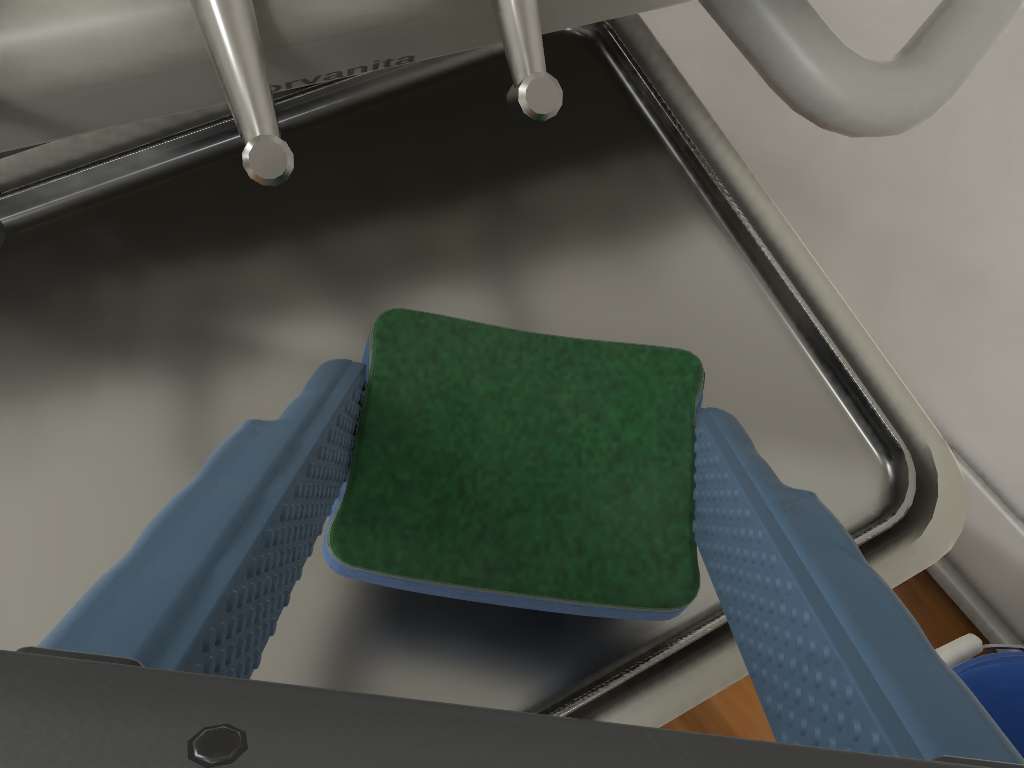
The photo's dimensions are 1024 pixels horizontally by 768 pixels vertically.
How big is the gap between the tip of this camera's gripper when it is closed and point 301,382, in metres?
0.10

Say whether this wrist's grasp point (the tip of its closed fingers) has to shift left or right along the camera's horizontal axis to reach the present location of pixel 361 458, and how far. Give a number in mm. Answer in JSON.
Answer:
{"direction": "left", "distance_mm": 38}

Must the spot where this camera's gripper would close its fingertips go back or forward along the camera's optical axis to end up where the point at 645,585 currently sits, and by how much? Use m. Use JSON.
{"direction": "back", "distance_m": 0.023}

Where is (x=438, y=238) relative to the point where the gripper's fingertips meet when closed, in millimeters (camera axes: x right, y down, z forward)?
(-30, -65, 93)

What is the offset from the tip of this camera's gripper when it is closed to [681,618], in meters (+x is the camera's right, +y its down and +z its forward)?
(0.050, 0.063, 0.049)

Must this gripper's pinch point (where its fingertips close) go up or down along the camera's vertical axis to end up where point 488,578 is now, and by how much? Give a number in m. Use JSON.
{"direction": "down", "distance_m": 0.033}

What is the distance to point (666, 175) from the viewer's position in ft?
1.05

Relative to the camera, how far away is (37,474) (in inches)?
10.16

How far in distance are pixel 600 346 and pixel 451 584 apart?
0.07 metres

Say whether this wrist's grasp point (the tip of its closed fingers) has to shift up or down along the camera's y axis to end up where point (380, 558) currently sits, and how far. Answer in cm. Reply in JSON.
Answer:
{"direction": "down", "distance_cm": 2.8}

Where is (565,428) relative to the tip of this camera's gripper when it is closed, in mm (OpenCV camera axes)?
(10, 0, -8)

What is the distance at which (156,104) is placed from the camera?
222 mm

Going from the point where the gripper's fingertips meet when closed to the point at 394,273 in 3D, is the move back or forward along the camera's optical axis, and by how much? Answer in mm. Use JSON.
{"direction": "forward", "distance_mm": 86}

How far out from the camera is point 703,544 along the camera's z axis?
0.18 metres

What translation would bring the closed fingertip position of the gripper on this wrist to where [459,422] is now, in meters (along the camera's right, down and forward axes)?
(-0.016, -0.002, -0.010)

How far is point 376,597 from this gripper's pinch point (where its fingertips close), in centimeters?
8.4

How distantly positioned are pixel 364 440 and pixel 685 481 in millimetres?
76

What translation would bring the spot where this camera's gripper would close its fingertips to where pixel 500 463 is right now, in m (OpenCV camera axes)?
(-0.006, 0.008, -0.012)

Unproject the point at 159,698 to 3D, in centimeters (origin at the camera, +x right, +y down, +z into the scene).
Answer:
(-3.1, 2.8, 7.2)

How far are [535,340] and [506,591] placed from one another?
0.06 metres
